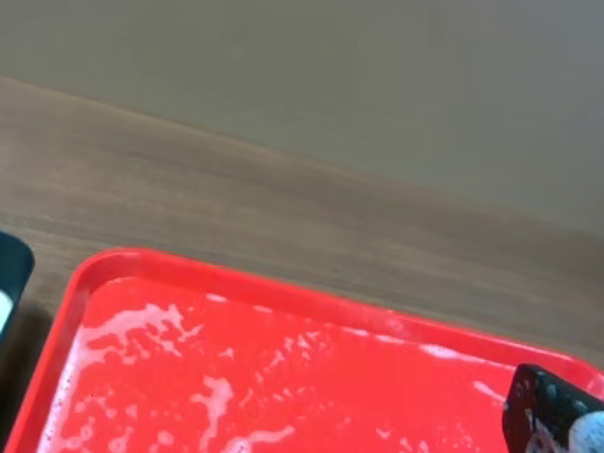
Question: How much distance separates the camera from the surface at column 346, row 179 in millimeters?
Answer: ~630mm.

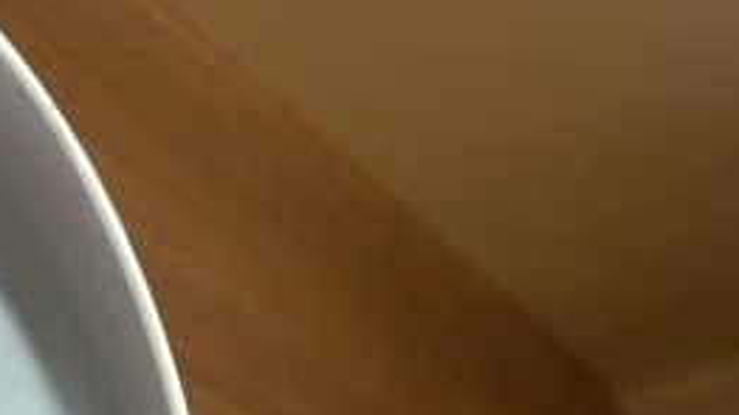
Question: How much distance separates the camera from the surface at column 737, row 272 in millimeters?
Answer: ~808mm.

